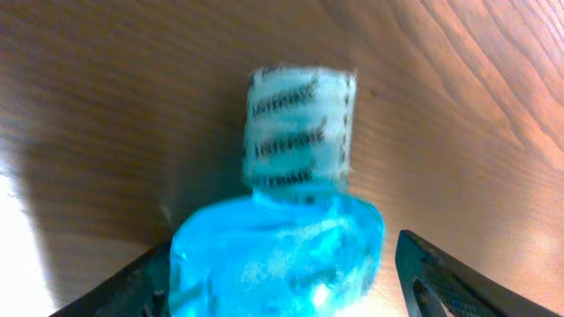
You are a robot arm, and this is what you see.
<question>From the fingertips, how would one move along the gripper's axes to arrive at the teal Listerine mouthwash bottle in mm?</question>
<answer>Shift 1 millimetre to the left, 14 millimetres up and 10 millimetres back.</answer>
